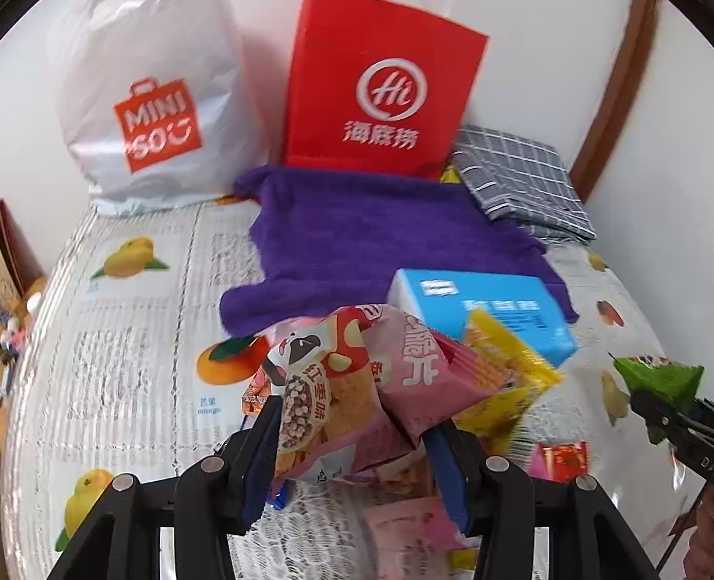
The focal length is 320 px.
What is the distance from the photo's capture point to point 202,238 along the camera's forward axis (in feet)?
0.98

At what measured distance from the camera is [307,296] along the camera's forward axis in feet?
0.76

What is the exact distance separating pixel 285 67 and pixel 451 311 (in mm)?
406

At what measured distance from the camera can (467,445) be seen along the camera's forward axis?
78 mm

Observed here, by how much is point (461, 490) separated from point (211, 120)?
352 millimetres

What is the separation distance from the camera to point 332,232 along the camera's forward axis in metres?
0.34

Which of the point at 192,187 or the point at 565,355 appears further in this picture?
the point at 192,187

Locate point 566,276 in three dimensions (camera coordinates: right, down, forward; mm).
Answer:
(320, -29, 407)

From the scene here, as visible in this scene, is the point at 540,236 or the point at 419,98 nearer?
the point at 419,98

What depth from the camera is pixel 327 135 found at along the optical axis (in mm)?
356

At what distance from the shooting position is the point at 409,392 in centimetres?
9.1

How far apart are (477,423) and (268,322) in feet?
0.53

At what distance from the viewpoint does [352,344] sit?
3.91 inches

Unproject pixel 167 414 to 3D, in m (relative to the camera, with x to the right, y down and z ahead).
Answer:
(-0.127, 0.080, 0.172)

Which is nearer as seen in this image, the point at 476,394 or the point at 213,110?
the point at 476,394

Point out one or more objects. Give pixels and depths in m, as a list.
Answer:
- red paper bag (384, 84): 0.315 m
- white plastic bag (153, 109): 0.235 m
- pink-and-red snack bag (349, 392): 0.091 m
- purple towel (369, 233): 0.352 m

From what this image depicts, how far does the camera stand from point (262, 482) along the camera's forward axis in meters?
0.07

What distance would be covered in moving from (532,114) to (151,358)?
0.73 metres
